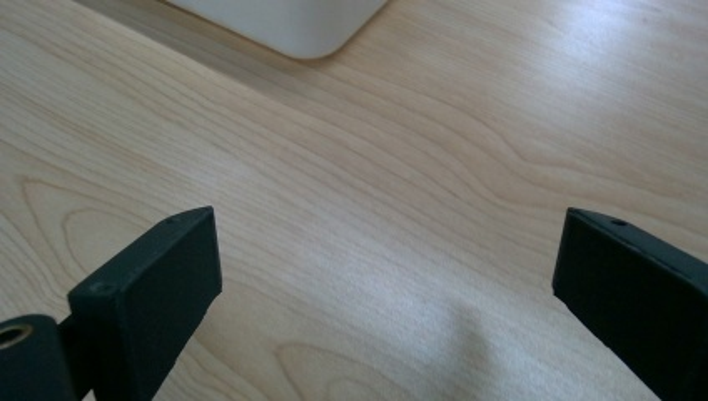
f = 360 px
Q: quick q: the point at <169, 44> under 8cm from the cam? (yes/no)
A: No
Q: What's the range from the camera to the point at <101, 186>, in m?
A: 0.148m
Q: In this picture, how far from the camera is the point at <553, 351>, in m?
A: 0.120m
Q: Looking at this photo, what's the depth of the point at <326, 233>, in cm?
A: 14.0cm
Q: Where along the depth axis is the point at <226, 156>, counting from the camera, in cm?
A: 15.8cm
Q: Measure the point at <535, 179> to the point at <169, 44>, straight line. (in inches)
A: 7.8in
